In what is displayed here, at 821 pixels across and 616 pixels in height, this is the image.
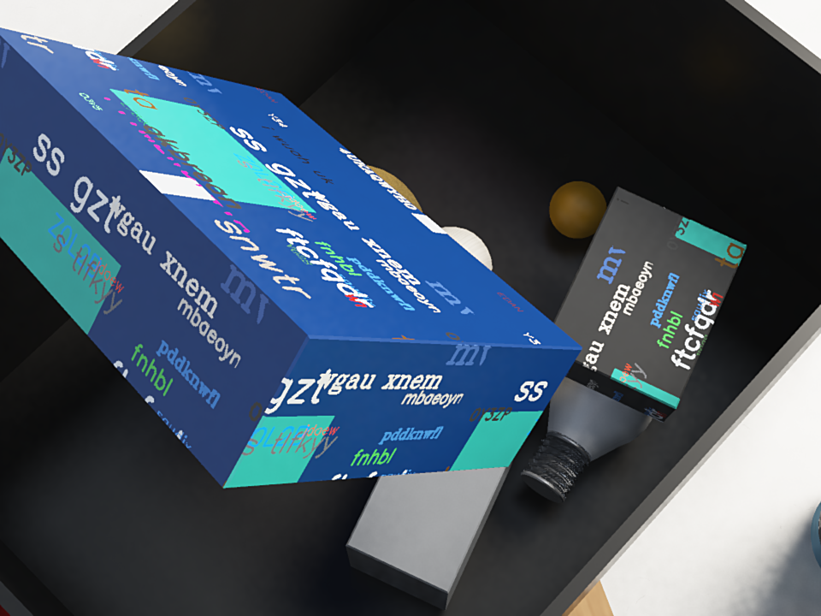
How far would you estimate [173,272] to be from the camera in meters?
0.470

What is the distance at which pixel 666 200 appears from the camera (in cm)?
78.5

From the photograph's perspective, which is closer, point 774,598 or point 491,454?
point 491,454

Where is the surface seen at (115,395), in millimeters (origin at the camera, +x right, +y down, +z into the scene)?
(-153, 46, 748)

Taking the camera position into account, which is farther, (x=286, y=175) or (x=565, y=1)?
(x=565, y=1)

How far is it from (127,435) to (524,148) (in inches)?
10.43

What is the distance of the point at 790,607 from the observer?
2.348 feet

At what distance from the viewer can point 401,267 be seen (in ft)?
1.745

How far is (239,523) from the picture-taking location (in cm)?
72.6

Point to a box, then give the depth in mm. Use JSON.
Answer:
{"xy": [646, 303], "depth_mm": 675}

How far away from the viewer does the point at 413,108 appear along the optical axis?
2.637 feet

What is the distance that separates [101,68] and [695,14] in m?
0.274

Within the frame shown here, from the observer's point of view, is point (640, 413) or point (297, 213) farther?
point (640, 413)

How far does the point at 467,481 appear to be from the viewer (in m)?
0.673

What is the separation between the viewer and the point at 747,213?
764mm

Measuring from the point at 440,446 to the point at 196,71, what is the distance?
25.0cm

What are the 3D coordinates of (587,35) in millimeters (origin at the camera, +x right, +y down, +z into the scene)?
(92, -142, 751)

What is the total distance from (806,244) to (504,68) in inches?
7.69
